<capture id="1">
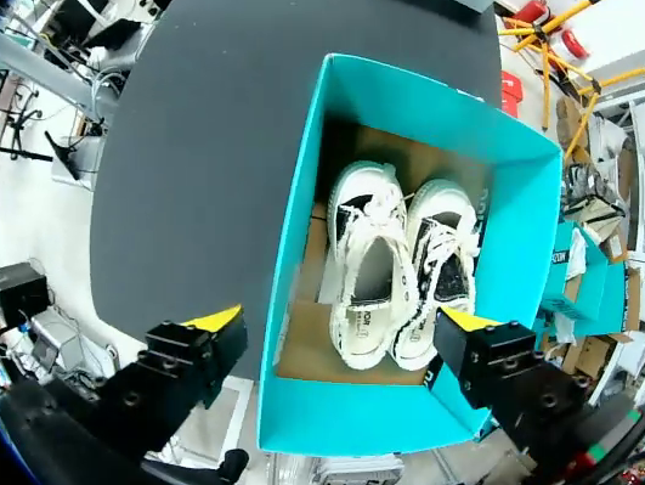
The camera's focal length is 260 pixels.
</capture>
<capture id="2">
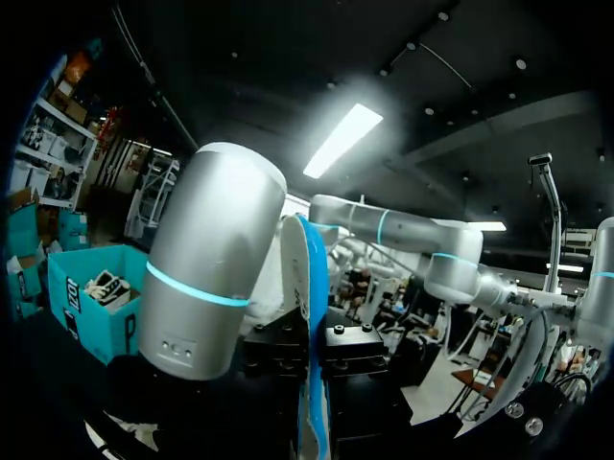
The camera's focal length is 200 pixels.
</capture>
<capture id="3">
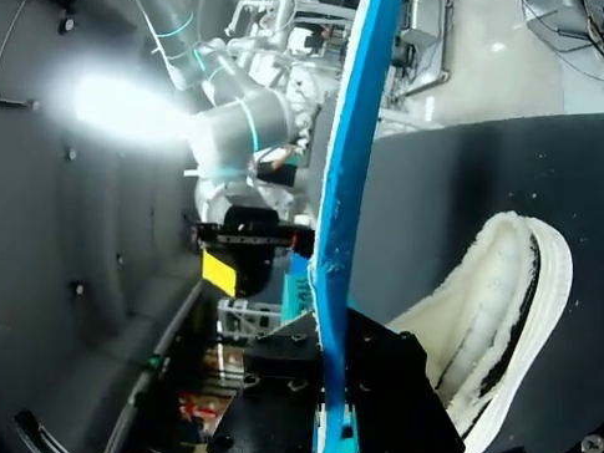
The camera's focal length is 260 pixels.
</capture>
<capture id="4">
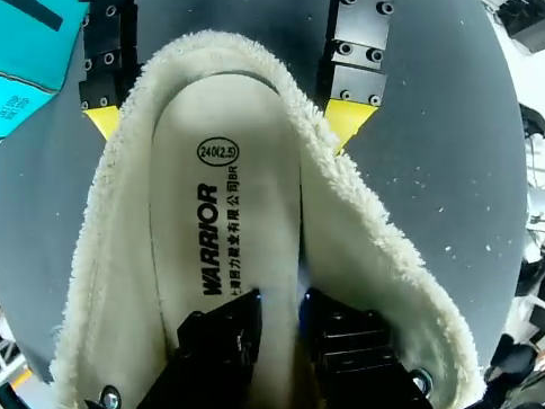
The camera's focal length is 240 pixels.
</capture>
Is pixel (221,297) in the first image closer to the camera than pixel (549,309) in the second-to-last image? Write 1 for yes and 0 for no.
0
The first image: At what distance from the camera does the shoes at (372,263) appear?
29.8 centimeters.
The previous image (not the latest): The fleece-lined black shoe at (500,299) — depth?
16.4 centimeters.
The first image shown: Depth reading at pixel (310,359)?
35.4 centimeters.
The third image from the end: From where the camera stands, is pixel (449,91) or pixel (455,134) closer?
Pixel (449,91).
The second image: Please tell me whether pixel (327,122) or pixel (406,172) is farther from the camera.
Pixel (406,172).
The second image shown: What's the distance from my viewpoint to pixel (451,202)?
320.1 centimeters.
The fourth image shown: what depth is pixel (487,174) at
11.6 centimeters.
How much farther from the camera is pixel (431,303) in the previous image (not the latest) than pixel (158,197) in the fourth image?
8.4 centimeters.
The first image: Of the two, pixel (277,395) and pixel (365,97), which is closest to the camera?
Pixel (365,97).
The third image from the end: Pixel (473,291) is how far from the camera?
35.9 centimeters.
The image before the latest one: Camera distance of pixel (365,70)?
5.3 centimeters.
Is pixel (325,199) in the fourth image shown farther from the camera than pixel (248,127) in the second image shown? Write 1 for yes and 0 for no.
0
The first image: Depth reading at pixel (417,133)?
29.4 centimeters.
